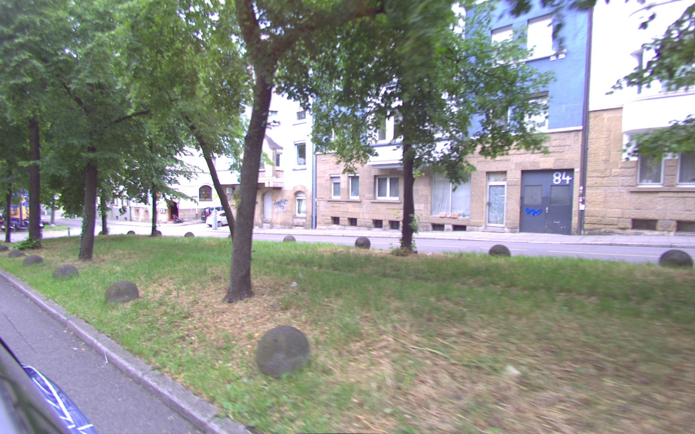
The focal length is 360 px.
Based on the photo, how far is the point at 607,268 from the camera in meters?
5.67

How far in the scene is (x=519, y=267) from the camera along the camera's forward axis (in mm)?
6132

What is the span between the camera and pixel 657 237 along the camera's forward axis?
1251 centimetres

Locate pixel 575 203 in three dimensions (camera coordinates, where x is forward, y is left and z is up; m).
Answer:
(15.12, -9.75, 0.51)

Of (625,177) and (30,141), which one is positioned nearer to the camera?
(625,177)

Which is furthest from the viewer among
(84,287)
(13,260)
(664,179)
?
(664,179)

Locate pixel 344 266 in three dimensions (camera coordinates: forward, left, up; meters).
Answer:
(7.52, -0.04, -1.03)

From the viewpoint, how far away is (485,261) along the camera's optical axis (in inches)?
275

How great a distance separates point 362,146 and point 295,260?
3.72 metres

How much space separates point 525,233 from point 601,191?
3.29 meters

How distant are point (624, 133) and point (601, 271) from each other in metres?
11.9

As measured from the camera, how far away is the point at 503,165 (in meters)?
17.0

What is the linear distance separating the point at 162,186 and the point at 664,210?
67.7 ft

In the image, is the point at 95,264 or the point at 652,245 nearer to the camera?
the point at 95,264

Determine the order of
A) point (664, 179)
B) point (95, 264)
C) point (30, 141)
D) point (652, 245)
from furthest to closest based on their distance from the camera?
point (30, 141), point (664, 179), point (652, 245), point (95, 264)

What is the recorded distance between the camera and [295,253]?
9.19 metres

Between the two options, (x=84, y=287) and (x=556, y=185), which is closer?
(x=84, y=287)

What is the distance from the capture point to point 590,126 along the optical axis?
1470cm

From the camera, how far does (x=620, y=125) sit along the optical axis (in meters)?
14.1

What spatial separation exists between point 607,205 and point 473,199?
17.8ft

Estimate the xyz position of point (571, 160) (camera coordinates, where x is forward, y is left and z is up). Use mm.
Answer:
(15158, -9629, 2262)

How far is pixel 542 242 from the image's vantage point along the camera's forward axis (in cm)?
1349

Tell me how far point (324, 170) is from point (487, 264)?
18.9 metres
